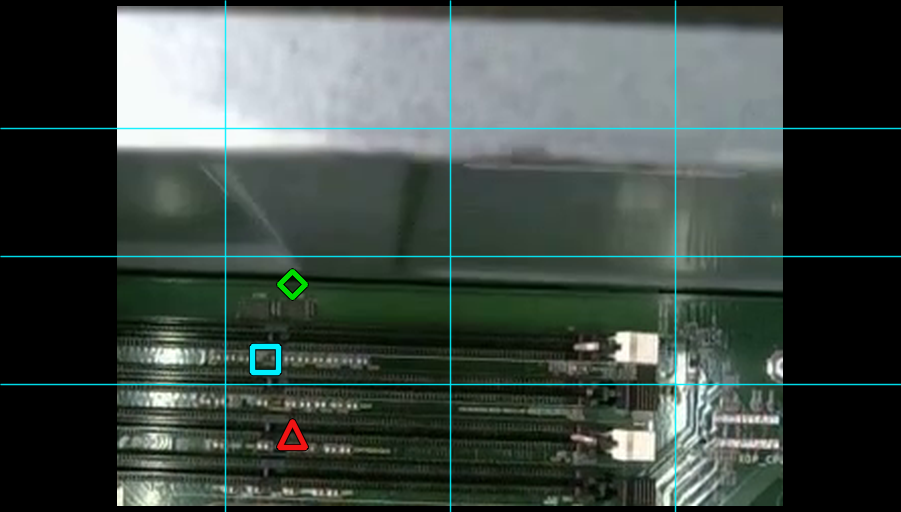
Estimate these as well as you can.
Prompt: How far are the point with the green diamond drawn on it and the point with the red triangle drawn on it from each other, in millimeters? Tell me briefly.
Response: Close to 34 millimeters.

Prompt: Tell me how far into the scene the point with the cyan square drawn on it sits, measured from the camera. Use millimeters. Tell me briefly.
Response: Estimated at 180 millimeters.

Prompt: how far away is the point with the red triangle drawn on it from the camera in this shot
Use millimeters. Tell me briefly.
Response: Roughly 177 millimeters from the viewpoint.

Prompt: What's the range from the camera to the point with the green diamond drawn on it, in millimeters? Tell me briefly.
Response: About 184 millimeters.

